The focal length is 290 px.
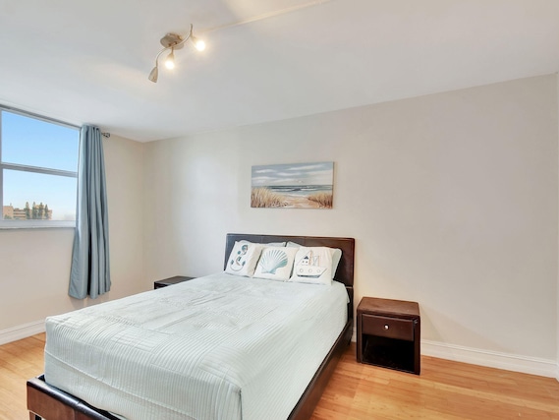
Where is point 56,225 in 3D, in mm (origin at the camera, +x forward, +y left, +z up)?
(3361, 2674, -189)

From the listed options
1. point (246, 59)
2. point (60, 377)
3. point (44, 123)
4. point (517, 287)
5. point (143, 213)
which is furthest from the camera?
point (143, 213)

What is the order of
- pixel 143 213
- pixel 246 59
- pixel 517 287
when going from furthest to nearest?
1. pixel 143 213
2. pixel 517 287
3. pixel 246 59

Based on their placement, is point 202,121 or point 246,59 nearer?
point 246,59

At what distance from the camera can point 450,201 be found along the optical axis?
9.06 feet

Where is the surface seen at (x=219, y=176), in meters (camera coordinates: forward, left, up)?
(3.87, 0.81, 0.45)

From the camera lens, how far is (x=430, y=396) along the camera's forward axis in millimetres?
2136

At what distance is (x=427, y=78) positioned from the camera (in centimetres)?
250

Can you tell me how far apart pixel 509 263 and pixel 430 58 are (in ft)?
5.97

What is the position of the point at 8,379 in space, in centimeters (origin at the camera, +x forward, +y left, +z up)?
(220, 214, -134)

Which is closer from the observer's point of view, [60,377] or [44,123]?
[60,377]

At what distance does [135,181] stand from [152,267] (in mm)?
1326

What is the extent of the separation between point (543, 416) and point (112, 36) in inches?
146

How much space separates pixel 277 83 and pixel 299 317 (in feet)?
6.31

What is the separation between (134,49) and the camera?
1992 mm

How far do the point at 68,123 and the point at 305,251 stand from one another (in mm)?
3273

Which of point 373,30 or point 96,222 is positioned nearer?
point 373,30

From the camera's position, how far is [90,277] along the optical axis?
355 cm

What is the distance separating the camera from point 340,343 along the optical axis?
250 centimetres

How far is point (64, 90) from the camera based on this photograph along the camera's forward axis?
2602 millimetres

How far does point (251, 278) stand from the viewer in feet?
9.87

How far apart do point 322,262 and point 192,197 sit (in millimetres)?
2140

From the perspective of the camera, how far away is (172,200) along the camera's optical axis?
420 centimetres
